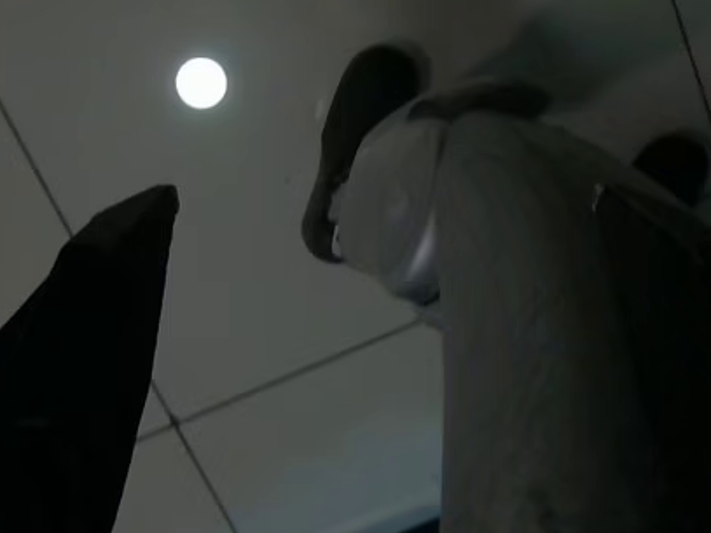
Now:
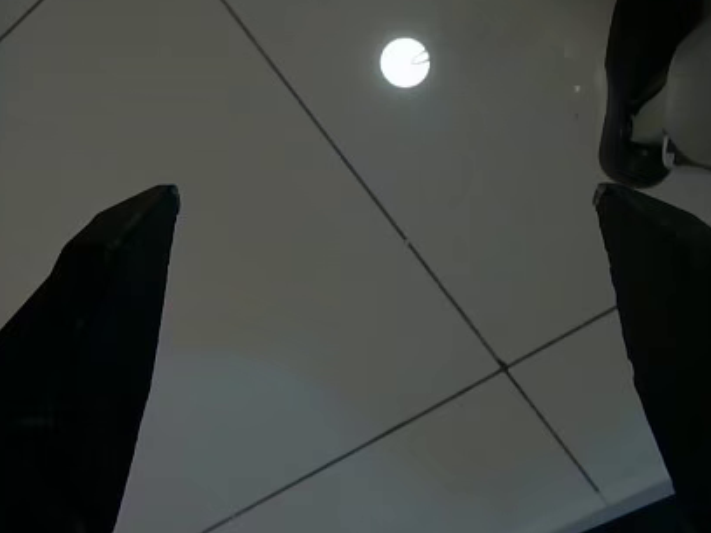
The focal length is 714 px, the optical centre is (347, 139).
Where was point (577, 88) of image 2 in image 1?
[294, 153]
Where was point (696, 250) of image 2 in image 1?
on the gripper
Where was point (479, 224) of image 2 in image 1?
[175, 273]
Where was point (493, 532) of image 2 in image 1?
out of view
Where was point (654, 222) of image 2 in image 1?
on the gripper
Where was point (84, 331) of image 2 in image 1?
on the gripper
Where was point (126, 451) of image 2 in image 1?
on the gripper
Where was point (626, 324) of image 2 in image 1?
on the gripper
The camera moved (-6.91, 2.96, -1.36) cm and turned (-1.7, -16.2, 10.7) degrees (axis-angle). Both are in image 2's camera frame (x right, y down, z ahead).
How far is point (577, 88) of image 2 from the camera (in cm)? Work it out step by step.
Same point in image 1: (294, 153)
Lens distortion: small
Without the rotation = (294, 153) rotated by (1.7, 16.2, -10.7) degrees = (499, 122)
Shift in x = 499 − 577 = -78 px
Pixels from centre = 499 − 347 = 152 px
Depth = (focal length × move right − pixels from centre × move ahead) ÷ shift = (714 × (-6.91) − 152 × (-1.36)) ÷ (-78) = (-4933.74 − (-206.72)) ÷ (-78) = -4727.02 ÷ (-78) = 60.6 cm
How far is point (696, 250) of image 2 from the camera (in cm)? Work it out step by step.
Same point in image 1: it moves with the camera, so can't triangulate
Depth ≈ 8.4 cm
